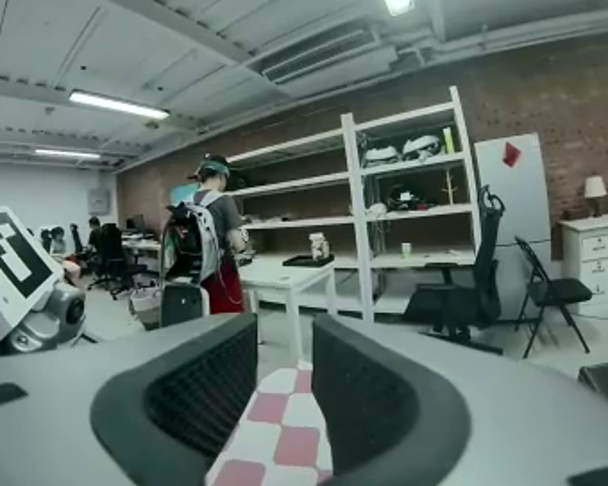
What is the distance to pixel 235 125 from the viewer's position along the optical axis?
3903 millimetres

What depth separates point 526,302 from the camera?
1843 millimetres

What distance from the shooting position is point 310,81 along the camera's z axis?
272.9cm

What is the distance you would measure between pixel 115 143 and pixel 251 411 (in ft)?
19.787

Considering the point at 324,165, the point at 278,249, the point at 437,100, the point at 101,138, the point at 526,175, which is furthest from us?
the point at 101,138

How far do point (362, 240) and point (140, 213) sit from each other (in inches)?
223.87

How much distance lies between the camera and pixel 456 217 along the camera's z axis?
8.630 ft

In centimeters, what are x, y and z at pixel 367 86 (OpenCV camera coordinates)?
(80.0, -186.2, 288.3)

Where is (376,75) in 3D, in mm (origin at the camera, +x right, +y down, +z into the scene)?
(871, -1891, 2692)

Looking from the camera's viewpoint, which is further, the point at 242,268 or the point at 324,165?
the point at 324,165

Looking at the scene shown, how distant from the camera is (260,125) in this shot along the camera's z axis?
375.4 cm

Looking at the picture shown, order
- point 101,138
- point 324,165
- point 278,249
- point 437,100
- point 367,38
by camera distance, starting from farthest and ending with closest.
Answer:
point 101,138 > point 278,249 > point 324,165 > point 437,100 > point 367,38

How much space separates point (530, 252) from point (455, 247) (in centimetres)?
102.3

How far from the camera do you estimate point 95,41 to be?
1.689 metres

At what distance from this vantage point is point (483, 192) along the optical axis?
1.498 m

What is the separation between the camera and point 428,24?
79.10 inches

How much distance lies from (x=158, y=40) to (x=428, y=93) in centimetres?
291.9

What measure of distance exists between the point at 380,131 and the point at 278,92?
5.889 feet

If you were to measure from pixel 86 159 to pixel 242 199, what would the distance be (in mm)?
3899

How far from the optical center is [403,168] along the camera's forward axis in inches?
89.91

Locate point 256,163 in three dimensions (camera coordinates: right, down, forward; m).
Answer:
(-0.652, -1.080, 3.561)

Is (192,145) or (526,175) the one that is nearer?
(526,175)

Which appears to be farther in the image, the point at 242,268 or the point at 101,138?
the point at 101,138
